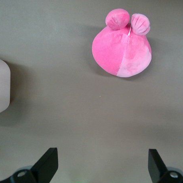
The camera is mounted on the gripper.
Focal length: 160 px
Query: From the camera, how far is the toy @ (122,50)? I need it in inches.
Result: approx. 16.4 inches
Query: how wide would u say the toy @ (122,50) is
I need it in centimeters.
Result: approx. 17.0 centimeters
